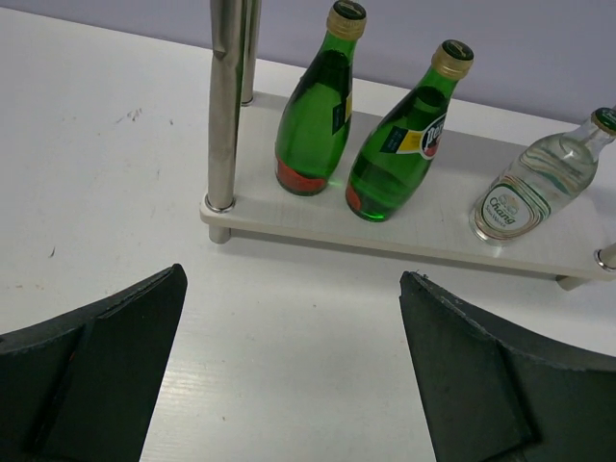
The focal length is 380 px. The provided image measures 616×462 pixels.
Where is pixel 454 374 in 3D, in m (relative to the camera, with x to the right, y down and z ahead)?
(0.037, 0.036, 0.094)

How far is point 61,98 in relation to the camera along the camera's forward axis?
488 mm

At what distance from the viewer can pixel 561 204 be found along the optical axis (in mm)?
348

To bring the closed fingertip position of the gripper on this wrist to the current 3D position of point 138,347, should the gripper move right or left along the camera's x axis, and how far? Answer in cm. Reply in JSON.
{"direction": "left", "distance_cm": 4.4}

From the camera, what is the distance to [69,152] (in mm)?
449

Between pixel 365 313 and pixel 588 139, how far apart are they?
0.863 feet

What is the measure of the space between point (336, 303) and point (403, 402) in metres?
0.12

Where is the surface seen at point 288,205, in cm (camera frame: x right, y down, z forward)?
(-1.9, -2.9, 39.4)

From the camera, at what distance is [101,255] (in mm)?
392

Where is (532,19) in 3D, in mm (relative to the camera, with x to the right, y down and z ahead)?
(340, -321, 560)

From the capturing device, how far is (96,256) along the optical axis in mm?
390

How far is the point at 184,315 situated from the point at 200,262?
0.06 metres

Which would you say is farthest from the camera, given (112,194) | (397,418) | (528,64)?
(528,64)

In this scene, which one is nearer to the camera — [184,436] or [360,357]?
[184,436]

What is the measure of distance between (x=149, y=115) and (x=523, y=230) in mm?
478

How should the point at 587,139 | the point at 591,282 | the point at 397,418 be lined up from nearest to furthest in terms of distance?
the point at 587,139 < the point at 397,418 < the point at 591,282

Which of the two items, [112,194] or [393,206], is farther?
[112,194]

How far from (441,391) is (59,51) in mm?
653

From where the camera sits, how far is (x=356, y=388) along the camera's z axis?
0.38 m

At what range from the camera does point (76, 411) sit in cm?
8.2

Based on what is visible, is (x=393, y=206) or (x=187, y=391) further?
(x=393, y=206)

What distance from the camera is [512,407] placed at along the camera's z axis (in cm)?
6.7

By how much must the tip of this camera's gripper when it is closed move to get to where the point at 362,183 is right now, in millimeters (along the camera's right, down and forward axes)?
(61, -67, 222)

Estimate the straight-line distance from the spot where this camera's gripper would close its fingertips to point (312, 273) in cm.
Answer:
28.4

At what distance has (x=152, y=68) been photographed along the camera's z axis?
0.55 metres

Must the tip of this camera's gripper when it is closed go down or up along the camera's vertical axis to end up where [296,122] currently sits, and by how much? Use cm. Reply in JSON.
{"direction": "up", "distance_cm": 11.6}
